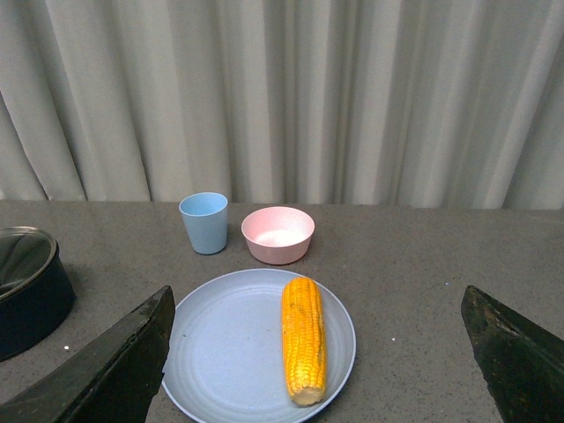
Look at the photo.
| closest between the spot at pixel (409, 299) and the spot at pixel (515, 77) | The spot at pixel (409, 299) |
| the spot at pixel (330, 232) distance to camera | 0.640 metres |
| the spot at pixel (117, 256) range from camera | 0.584 metres |
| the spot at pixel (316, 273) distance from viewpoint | 0.537 metres |
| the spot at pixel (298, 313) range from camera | 0.402 metres |
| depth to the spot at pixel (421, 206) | 0.722 metres |
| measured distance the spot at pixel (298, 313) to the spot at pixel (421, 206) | 0.438 metres |
